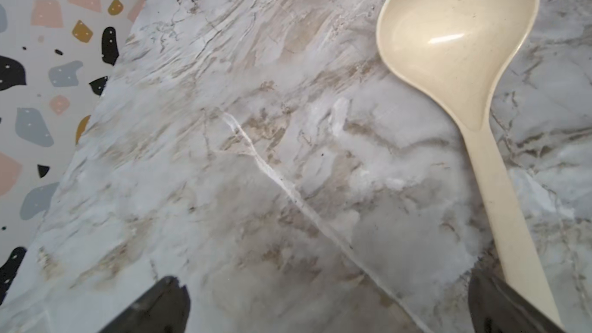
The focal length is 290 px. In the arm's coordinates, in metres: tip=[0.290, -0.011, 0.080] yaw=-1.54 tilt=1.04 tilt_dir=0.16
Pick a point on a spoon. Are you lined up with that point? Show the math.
Spoon: pixel (458, 13)
Where the gripper would land if it went straight down: (358, 300)
Offset right in the picture: about 0.083 m
Offset up in the picture: about 0.160 m
Picture right, in the arm's axes = (cos(yaw), sin(yaw)) = (cos(-1.54), sin(-1.54)) = (0.031, -1.000)
Picture up, in the arm's axes = (-sin(yaw), cos(yaw)) = (1.000, 0.031)
Move = offset right * picture right + offset up * picture up = 0.083 * (0.031, -1.000) + 0.160 * (1.000, 0.031) = (0.163, -0.078) m
New position = tip + move = (0.290, -0.011) + (0.163, -0.078) = (0.453, -0.089) m
Length of the move = sqrt(0.163^2 + (-0.078)^2) = 0.181 m
Lined up (within 0.02 m)? 0.181 >= 0.02, so no
